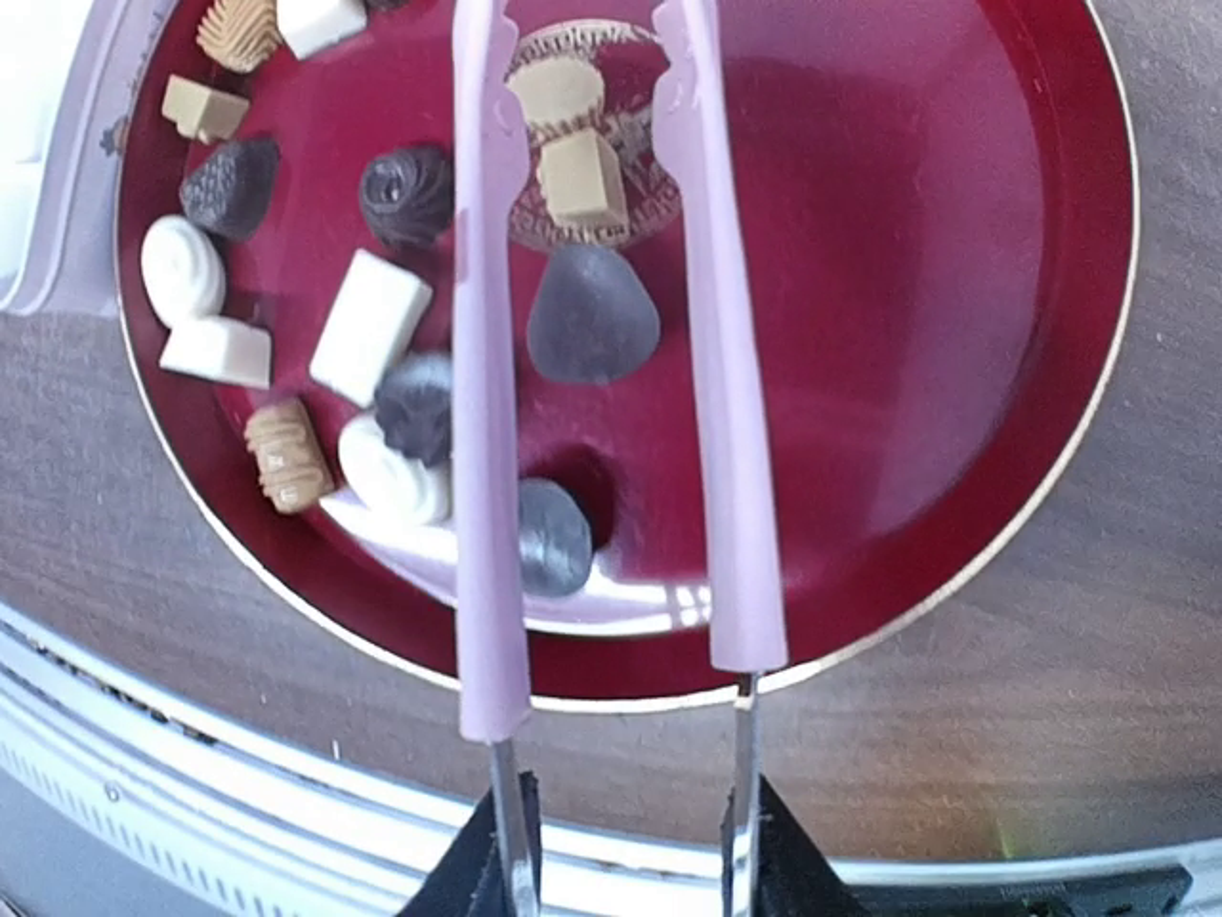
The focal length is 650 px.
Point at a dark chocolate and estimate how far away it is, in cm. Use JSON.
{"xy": [596, 323], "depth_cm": 14.6}
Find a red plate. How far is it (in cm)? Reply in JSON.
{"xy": [936, 153], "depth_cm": 15.2}
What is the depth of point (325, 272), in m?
0.17
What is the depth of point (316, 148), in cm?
16.8
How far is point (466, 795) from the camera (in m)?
0.20
